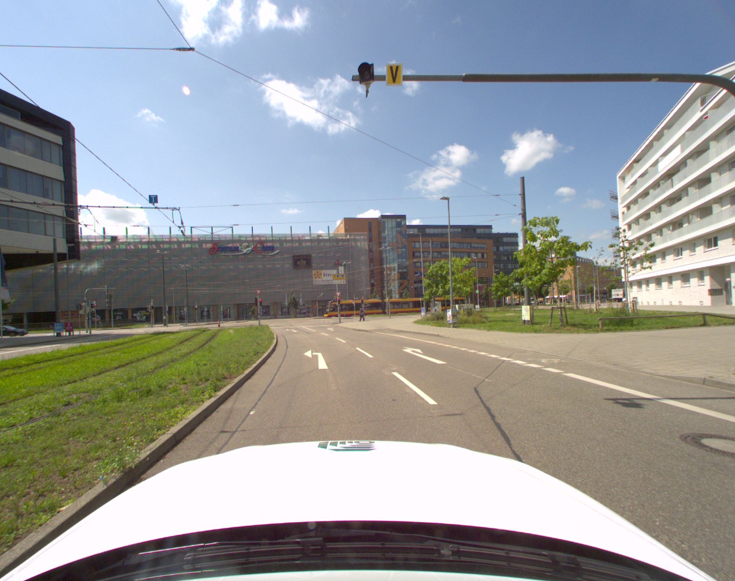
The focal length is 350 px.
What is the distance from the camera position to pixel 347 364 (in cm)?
1004

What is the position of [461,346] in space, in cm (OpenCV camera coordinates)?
(367, 225, 1420)

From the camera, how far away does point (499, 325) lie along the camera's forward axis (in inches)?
900

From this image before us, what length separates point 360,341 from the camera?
17926 millimetres

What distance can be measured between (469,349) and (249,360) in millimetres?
7766

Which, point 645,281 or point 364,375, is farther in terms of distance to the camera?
point 645,281

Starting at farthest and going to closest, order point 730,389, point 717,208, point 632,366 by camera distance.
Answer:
point 717,208, point 632,366, point 730,389

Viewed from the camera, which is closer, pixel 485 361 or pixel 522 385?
pixel 522 385

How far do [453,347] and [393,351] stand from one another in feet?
8.51

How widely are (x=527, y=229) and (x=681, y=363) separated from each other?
1228 centimetres

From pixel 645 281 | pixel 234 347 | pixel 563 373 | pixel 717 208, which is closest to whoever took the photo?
pixel 563 373

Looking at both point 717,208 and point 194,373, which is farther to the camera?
point 717,208

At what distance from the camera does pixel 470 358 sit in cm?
1074

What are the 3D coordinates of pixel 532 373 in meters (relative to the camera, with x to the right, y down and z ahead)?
(3.67, 1.87, 8.10)

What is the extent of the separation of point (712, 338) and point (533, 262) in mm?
8704

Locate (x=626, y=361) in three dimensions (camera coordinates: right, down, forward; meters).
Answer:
(6.47, 1.79, 9.28)

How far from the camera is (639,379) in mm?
7418

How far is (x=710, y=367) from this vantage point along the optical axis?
7.95m

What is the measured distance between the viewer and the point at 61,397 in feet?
19.9

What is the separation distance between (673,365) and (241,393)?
960 centimetres

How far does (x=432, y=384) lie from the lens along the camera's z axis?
7.21 metres

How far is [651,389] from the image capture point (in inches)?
256

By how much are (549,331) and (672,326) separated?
510 centimetres
